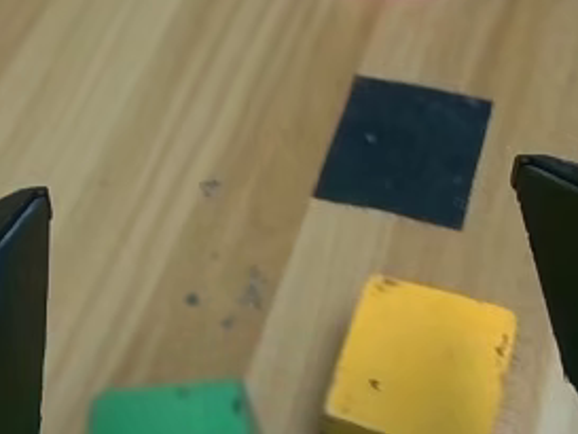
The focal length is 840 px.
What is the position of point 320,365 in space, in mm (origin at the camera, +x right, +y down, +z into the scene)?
(9, 43, 251)

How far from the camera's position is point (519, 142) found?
0.938 ft

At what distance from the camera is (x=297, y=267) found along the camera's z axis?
0.269 m

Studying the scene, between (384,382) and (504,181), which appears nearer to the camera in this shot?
(384,382)

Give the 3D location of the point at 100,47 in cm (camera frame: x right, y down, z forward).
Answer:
(-7.6, -6.8, 32.5)

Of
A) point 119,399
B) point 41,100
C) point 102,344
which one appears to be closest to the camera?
point 119,399

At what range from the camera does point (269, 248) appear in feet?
0.896

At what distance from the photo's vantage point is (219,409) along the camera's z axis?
20.6 cm

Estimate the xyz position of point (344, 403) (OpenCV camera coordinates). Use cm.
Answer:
(1.3, 4.5, 20.9)

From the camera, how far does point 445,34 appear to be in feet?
1.026

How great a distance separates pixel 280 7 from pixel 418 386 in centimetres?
17.5

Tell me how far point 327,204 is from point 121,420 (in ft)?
0.346

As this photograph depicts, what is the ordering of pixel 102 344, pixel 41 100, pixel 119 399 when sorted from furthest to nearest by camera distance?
pixel 41 100 → pixel 102 344 → pixel 119 399

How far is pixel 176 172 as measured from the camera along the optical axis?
292 mm

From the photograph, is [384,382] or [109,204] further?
[109,204]

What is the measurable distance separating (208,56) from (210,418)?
0.523 feet

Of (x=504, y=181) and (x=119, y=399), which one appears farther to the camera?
(x=504, y=181)

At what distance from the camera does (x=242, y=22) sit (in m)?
0.327

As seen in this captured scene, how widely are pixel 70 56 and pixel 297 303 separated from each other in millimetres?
142

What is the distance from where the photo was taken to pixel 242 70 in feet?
1.031

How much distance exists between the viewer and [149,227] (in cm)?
28.1

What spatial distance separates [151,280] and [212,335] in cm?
2.9

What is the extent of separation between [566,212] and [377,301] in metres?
0.110
